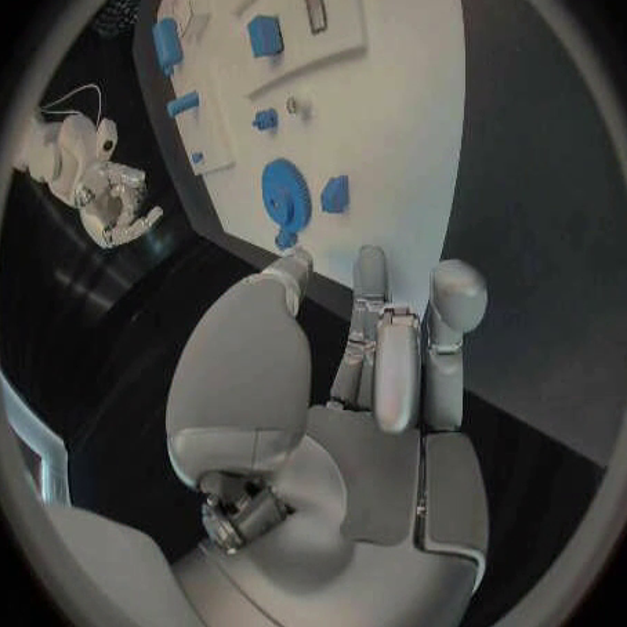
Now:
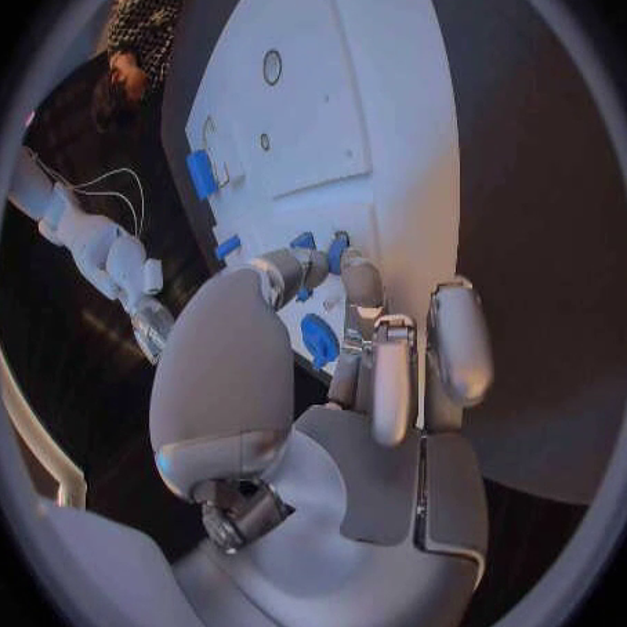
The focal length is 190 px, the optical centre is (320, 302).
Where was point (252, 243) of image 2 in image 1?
[214, 95]
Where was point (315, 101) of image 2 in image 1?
out of view
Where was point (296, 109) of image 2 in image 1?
out of view
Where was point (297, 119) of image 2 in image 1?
out of view
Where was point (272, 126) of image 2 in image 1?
out of view
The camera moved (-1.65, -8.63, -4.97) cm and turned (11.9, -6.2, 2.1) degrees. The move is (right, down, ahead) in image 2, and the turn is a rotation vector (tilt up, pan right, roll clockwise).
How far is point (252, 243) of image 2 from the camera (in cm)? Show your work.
Match in image 1: (214, 95)
Lens distortion: too large to triangulate
Depth by eye ≈ 24.1 cm
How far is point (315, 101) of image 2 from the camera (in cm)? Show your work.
Match in image 1: out of view, so can't triangulate
Depth by eye ≈ 9.2 cm
